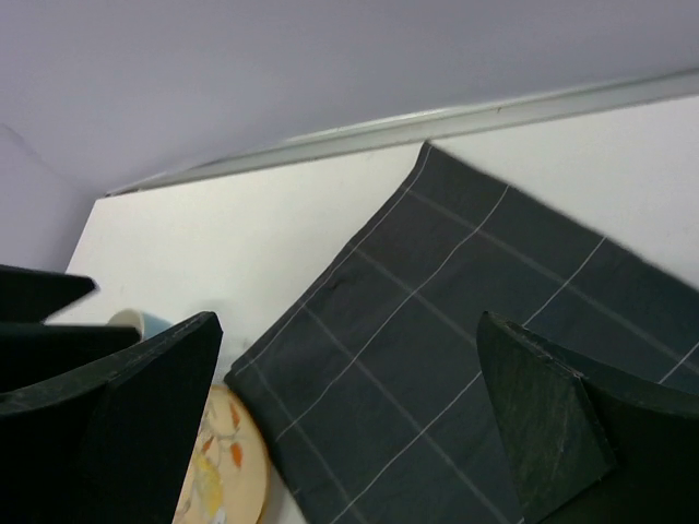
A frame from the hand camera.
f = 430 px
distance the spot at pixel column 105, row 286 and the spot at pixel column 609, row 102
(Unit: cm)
74.4 centimeters
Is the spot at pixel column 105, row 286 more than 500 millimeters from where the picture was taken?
yes
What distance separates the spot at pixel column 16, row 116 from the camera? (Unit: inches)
26.6 inches
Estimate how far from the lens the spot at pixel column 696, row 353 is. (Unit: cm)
30.3 centimeters
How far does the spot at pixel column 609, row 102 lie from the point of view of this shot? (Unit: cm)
42.5 centimeters
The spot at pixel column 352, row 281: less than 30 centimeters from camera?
no
